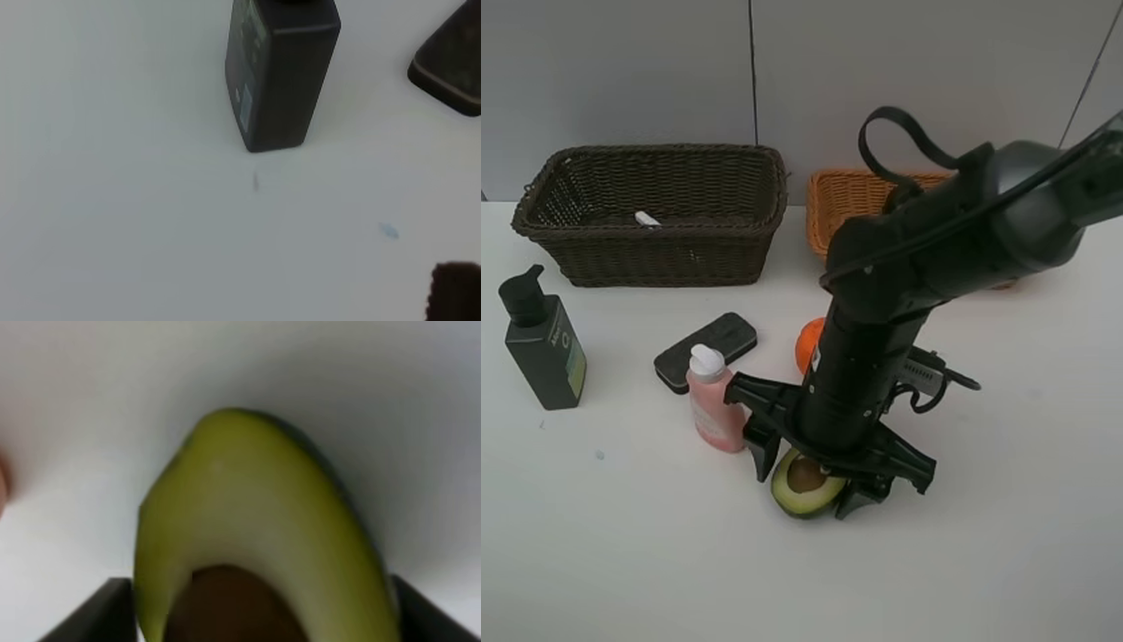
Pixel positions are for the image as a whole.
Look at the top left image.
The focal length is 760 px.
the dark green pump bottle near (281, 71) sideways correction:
right: 2.4 in
